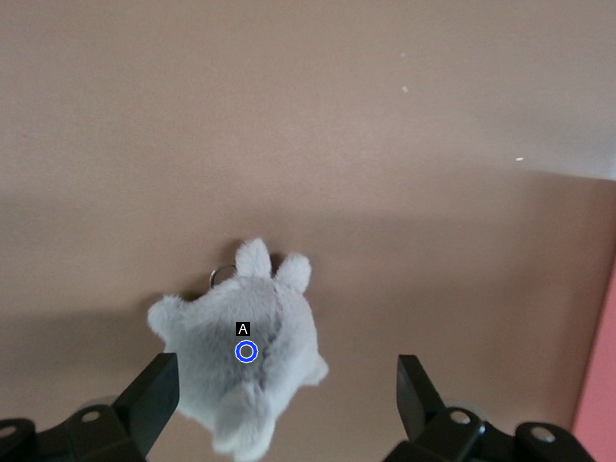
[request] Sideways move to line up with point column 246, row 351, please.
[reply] left: 2.4 centimeters
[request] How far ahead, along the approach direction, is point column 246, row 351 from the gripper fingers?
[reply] ~3.3 centimeters
